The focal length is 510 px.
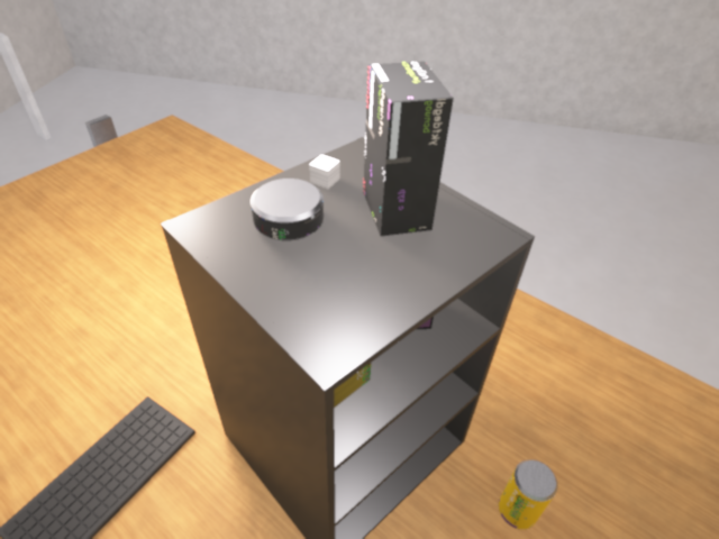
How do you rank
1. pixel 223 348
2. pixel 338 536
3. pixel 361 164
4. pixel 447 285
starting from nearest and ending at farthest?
pixel 447 285, pixel 223 348, pixel 361 164, pixel 338 536

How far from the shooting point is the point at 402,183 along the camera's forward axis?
1.835ft

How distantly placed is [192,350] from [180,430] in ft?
0.649

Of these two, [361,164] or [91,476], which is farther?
[91,476]

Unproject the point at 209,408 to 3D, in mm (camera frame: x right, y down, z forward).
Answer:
(-292, 270, 996)

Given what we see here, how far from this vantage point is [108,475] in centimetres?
87.8

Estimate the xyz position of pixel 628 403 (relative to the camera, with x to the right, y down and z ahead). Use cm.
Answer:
(54.2, 27.1, 103.0)

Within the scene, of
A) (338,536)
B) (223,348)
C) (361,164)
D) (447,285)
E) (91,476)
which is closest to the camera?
(447,285)

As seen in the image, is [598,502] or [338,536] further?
[598,502]

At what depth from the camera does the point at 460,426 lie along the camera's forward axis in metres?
0.924

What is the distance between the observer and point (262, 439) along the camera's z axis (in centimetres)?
73.3

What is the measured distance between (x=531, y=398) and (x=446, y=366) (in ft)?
1.478

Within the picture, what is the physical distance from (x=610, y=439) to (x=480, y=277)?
61.9 centimetres

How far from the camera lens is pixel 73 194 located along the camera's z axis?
1487mm

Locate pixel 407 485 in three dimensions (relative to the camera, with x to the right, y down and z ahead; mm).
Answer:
(83, 375, 886)

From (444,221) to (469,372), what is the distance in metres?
0.307

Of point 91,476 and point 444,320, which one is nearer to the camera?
point 444,320

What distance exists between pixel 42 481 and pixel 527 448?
86.6 centimetres

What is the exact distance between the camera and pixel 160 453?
90.9 centimetres

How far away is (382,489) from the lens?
88.0 cm

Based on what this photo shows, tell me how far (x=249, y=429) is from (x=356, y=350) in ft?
1.194

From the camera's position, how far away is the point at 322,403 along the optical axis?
0.469m

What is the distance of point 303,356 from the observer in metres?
0.476
